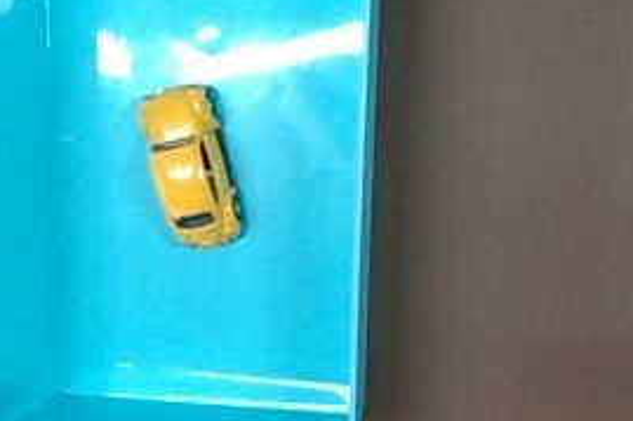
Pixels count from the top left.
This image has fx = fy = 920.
**is the yellow beetle car over 30 mm wide
A. Yes B. No**
A.

**Depth reading at the yellow beetle car?
A. 341 mm B. 587 mm**
B.

**Estimate depth: the teal bin.
A. 144 mm B. 305 mm C. 646 mm D. 68 mm**
C.

